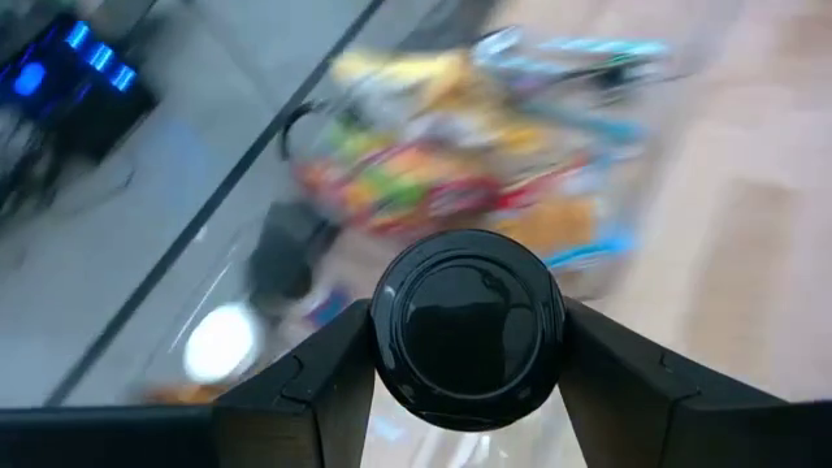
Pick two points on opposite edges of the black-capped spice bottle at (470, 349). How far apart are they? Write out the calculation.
True span ≈ 4.2 cm
Opposite edges: (460, 231), (478, 430)
Span in the image = sqrt((478 - 460)^2 + (430 - 231)^2) = 200 px
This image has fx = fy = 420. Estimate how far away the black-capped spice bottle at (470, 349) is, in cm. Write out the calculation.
Distance from the camera = focal length * true span / span in the image = 420 * 4.2 / 200 = 8.8 cm
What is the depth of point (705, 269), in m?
0.331
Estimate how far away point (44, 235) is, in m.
1.810
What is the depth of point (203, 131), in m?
1.892
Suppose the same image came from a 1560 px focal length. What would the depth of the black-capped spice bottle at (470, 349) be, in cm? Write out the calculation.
Distance from the camera = focal length * true span / span in the image = 1560 * 4.2 / 200 = 32.8 cm
